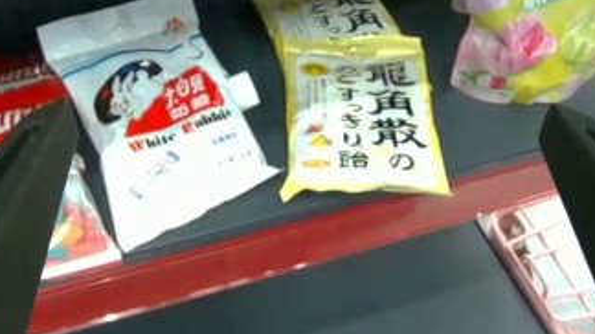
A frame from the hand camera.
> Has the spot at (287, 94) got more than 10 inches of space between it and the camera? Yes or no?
Yes
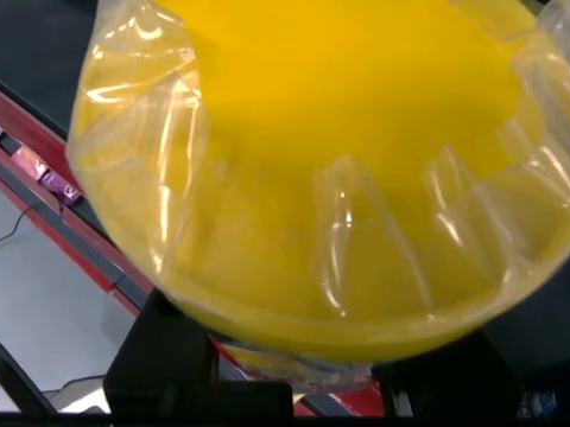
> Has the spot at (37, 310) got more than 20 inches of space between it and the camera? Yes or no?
Yes
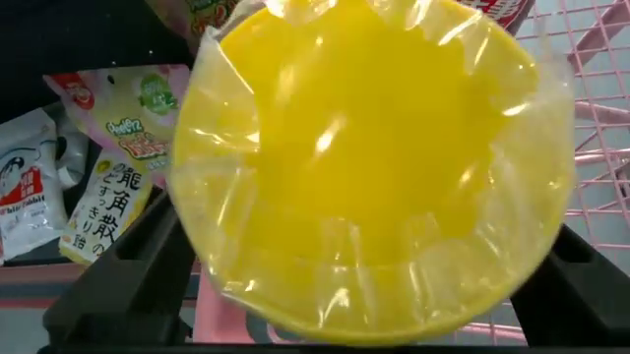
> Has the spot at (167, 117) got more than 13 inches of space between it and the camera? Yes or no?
No
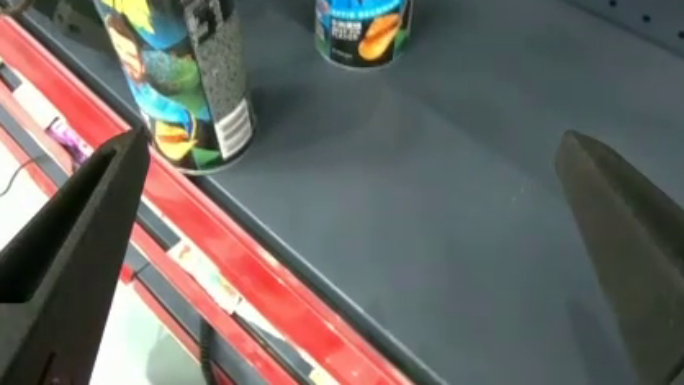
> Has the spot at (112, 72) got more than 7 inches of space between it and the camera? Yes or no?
Yes
